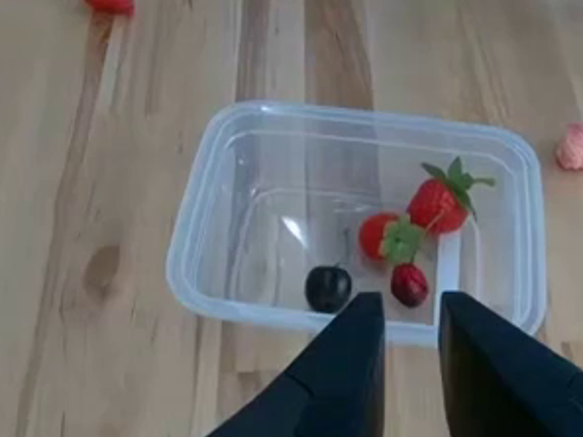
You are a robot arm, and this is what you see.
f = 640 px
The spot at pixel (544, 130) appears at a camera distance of 39 cm.
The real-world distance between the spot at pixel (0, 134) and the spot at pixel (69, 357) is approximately 16 cm.
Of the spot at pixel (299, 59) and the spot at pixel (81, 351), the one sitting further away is the spot at pixel (299, 59).
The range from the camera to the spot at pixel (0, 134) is 40 cm.
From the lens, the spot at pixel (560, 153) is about 37 cm away.
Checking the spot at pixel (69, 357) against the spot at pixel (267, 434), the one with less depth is the spot at pixel (267, 434).
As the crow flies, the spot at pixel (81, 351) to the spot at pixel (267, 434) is 29 cm.
